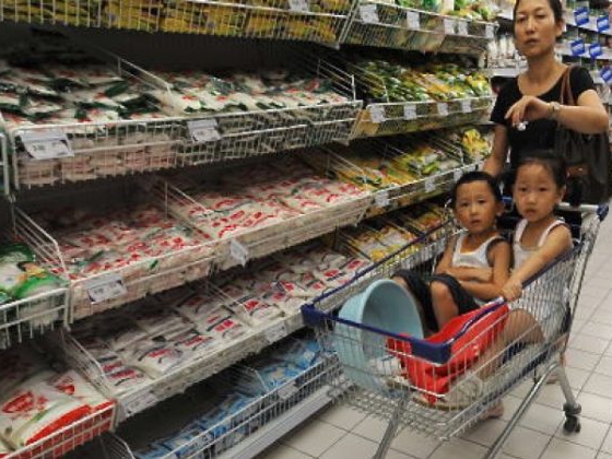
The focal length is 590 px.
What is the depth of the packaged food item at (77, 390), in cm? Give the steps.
Endpoints: (55, 373), (107, 407)
Physical size: about 17.2 cm
Size in the image = sqrt((107 - 55)^2 + (407 - 373)^2) = 62 px
Distance = focal length * physical size / size in the image = 590 * 17.2 / 62 = 163.7 cm
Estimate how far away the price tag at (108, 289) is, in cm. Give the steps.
Endpoints: (87, 293), (123, 281)
Physical size: about 10.0 cm
Size in the image = sqrt((123 - 87)^2 + (293 - 281)^2) = 38 px
Distance = focal length * physical size / size in the image = 590 * 10.0 / 38 = 155.3 cm
